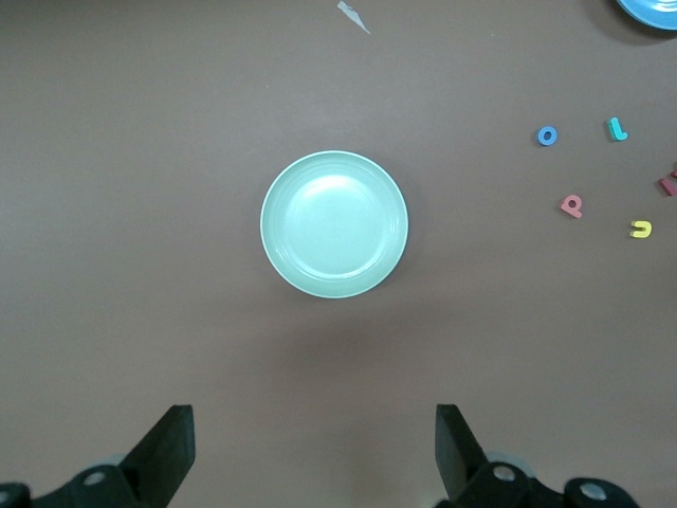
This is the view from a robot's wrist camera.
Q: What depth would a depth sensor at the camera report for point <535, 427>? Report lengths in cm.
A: About 62.2 centimetres
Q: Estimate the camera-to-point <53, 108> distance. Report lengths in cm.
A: About 54.6 centimetres
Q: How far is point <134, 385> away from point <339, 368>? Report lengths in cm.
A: About 30.8 centimetres
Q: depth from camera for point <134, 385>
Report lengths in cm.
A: About 61.2 centimetres
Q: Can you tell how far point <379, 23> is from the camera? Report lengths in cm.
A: About 52.8 centimetres
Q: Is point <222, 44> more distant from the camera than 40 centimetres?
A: Yes
